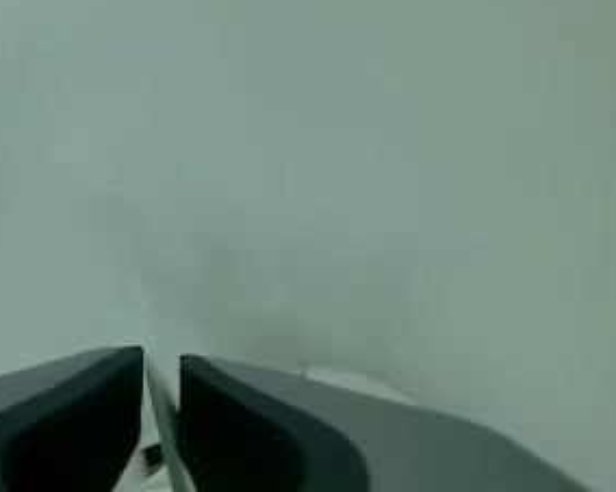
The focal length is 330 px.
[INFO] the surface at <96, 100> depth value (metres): 0.497
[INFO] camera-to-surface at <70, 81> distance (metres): 0.456
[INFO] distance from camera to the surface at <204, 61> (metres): 0.605
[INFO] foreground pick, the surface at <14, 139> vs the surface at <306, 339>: surface at <14, 139>
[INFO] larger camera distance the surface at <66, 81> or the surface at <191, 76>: surface at <191, 76>
